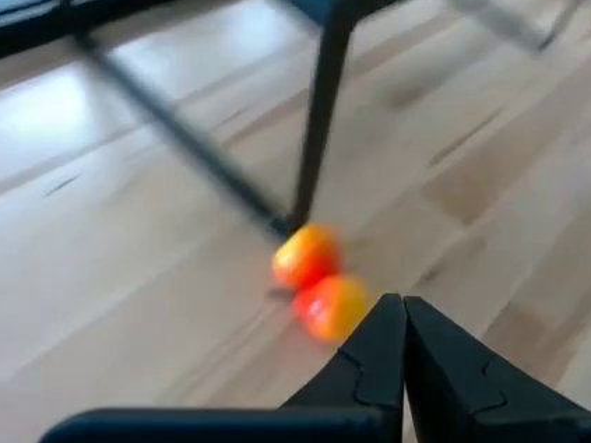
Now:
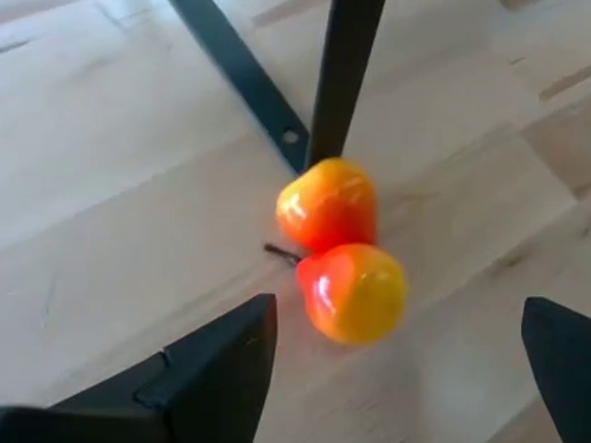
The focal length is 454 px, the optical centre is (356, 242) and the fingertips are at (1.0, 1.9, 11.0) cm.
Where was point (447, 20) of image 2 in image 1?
[359, 123]
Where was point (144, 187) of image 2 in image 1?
[177, 267]
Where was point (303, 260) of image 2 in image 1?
[297, 296]
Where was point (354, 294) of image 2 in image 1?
[337, 307]
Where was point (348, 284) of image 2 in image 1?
[332, 302]
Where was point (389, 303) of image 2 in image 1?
[359, 311]
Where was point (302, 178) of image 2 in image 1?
[289, 242]
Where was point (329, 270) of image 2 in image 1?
[318, 296]
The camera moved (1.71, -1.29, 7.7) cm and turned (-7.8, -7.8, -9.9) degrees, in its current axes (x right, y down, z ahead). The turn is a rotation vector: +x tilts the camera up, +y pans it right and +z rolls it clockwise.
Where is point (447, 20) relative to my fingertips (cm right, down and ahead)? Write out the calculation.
In image 1: (359, 123)
Lens distortion: small
With the camera's turn undone = (359, 123) rotated by (7.8, 7.8, 9.9) degrees = (450, 60)
Shift in y = 60 - 20 = 40 px
Pixels from centre = 60 - 242 = -182 px
Depth = (focal length * move down - pixels from centre * move ahead) / shift = (454 * (-1.29) - (-182) * 7.7) / 40 = (-585.66 - (-1401.4)) / 40 = 815.74 / 40 = 20.4 cm
Right of the camera = (x - centre x) * depth / focal length = (447 - 356) * 20.4 / 454 = 4.1 cm
Down from the camera = (y - centre y) * depth / focal length = (20 - 242) * 20.4 / 454 = -10.0 cm
Offset = (right, down, depth) - fingertips = (4.1, -10.0, 20.4) - (1.0, 1.9, 11.0) = (3.1, -11.9, 9.4) cm
If I closed now, would that point be between the fingertips? no
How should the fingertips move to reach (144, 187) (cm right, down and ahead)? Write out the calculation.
In image 1: (177, 267)
Lens distortion: small
With the camera's turn undone = (177, 267) rotated by (7.8, 7.8, 9.9) degrees = (248, 181)
Shift in x = 248 - 144 = 104 px
Pixels from centre = 248 - 356 = -108 px
Depth = (focal length * move right - pixels from centre * move ahead) / shift = (454 * 1.71 - (-108) * 7.7) / 104 = (776.34 - (-831.6)) / 104 = 1607.94 / 104 = 15.5 cm
Right of the camera = (x - centre x) * depth / focal length = (144 - 356) * 15.5 / 454 = -7.2 cm
Down from the camera = (y - centre y) * depth / focal length = (187 - 242) * 15.5 / 454 = -1.9 cm
Offset = (right, down, depth) - fingertips = (-7.2, -1.9, 15.5) - (1.0, 1.9, 11.0) = (-8.2, -3.8, 4.5) cm
If I closed now, would that point be between the fingertips? no
